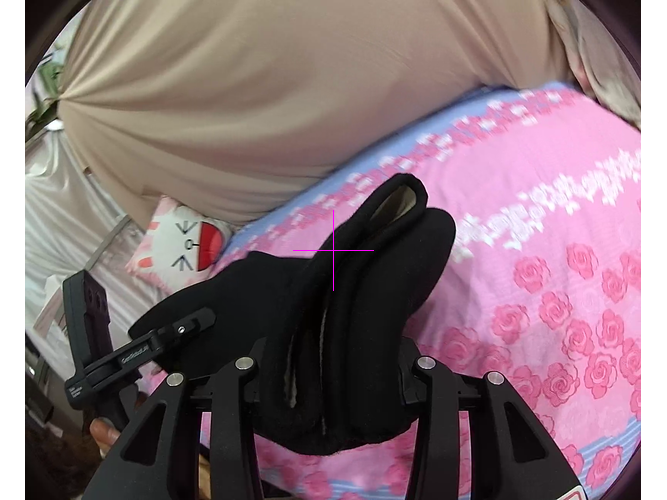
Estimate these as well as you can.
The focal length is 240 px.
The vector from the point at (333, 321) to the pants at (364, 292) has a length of 1.8 cm.
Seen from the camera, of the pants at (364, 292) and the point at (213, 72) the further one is the point at (213, 72).
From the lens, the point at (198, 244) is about 69.3 cm away.
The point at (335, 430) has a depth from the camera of 6.6 cm.
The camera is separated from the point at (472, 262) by 21.0 cm.
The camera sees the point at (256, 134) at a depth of 46.0 cm.
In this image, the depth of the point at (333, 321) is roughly 8.8 cm.
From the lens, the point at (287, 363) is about 7.7 cm away.
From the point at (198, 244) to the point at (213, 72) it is 53.4 cm.
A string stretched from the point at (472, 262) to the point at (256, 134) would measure 48.5 cm.
